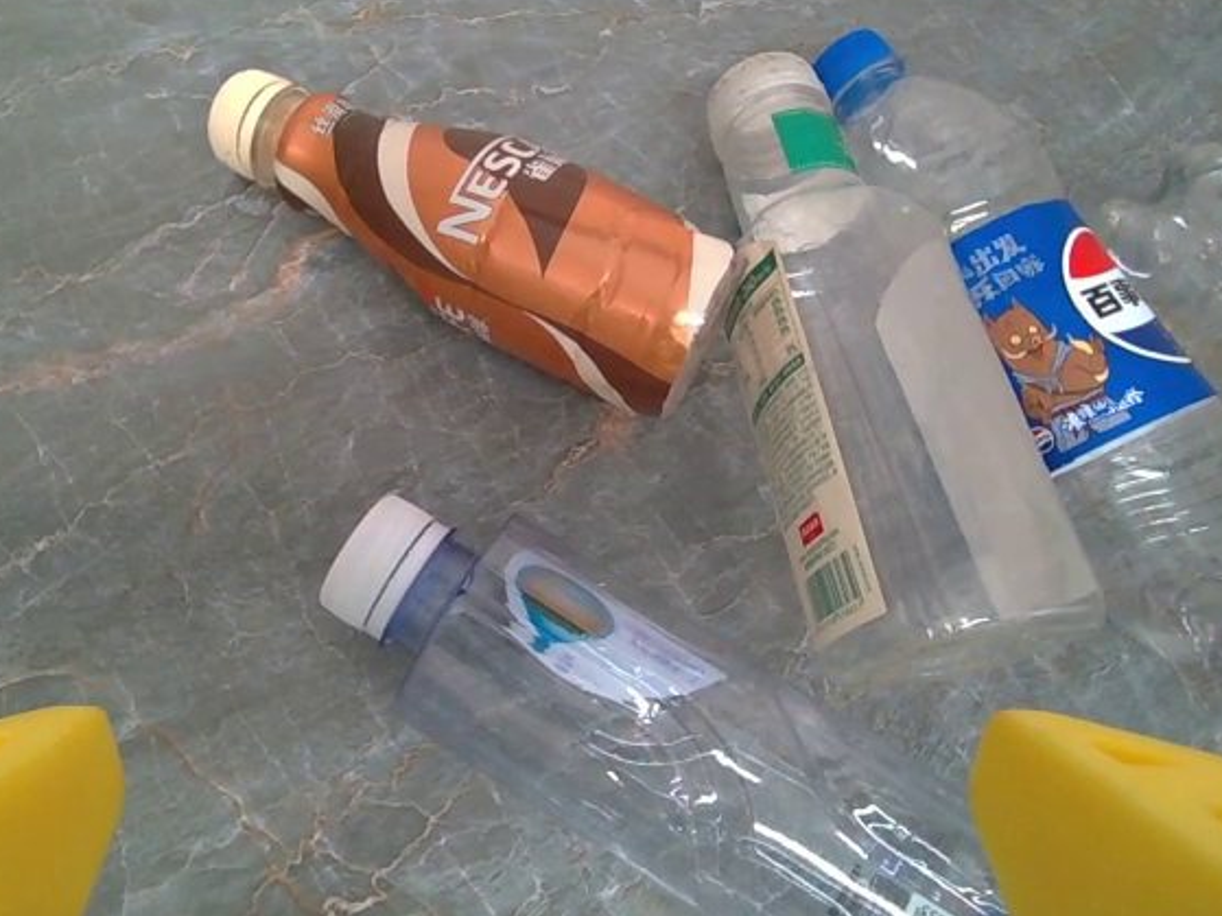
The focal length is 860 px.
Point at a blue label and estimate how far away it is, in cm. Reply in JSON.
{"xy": [1091, 359], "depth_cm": 25.0}
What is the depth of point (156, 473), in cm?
23.5
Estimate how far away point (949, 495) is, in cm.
20.7
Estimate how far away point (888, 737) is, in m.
0.24
